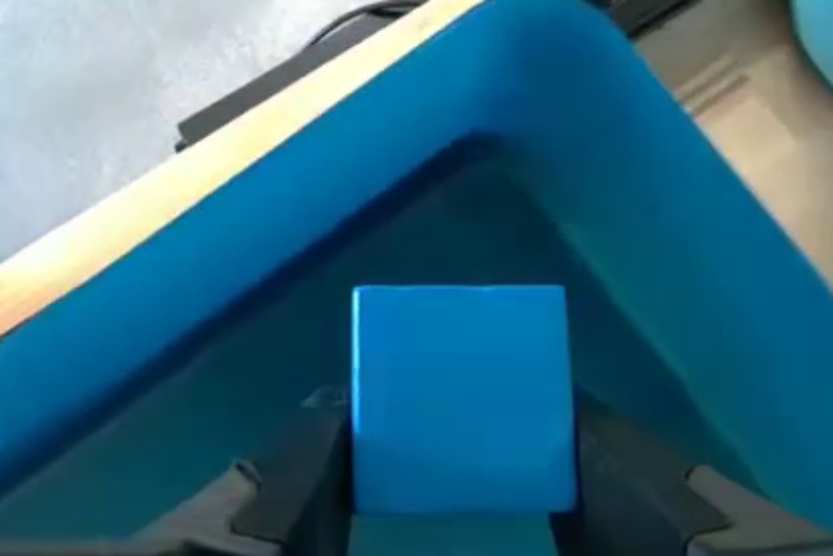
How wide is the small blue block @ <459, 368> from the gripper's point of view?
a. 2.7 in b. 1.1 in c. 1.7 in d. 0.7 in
b. 1.1 in
